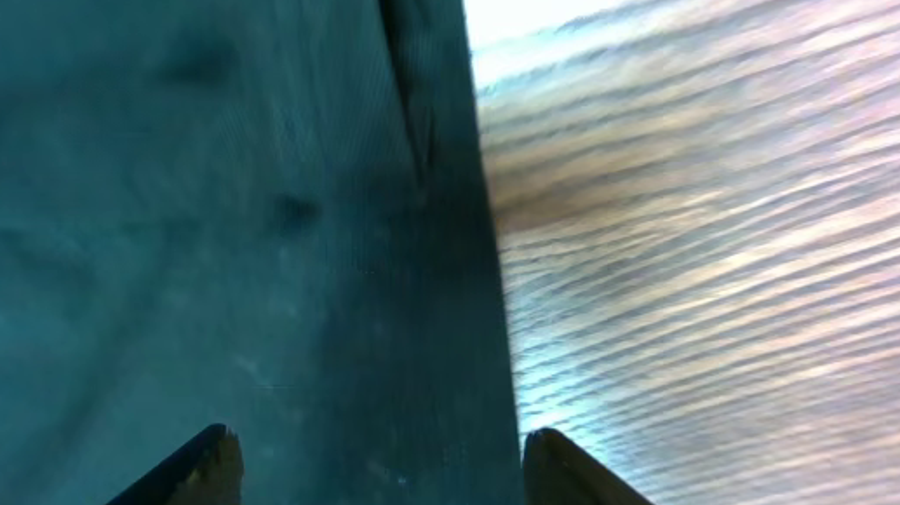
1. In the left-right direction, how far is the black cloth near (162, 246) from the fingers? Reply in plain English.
I need to move sideways to line up with the black cloth near (162, 246), and the move is 2.5in left.
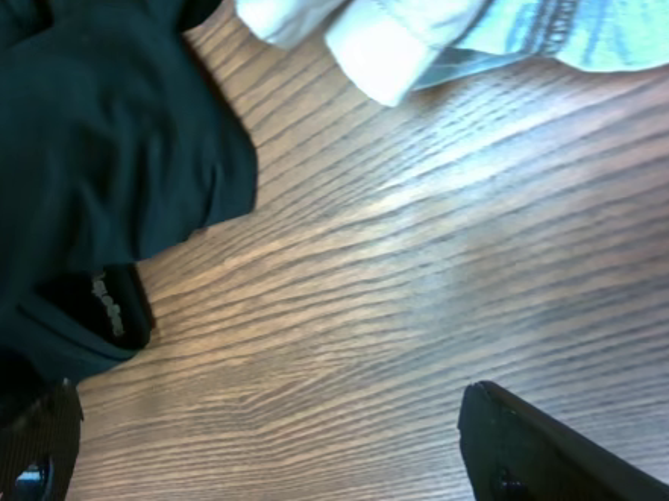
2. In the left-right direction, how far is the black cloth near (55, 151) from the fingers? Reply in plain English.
I need to move sideways to line up with the black cloth near (55, 151), and the move is 4.4in left.
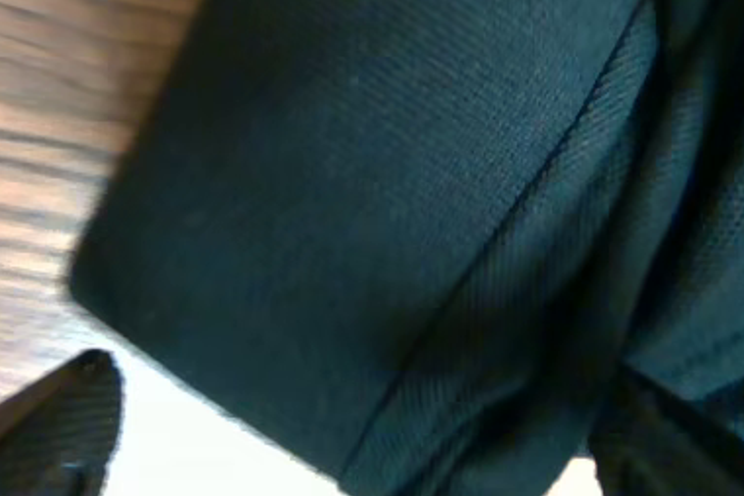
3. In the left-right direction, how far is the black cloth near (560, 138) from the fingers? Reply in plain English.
I need to move sideways to line up with the black cloth near (560, 138), and the move is 1.2in right.
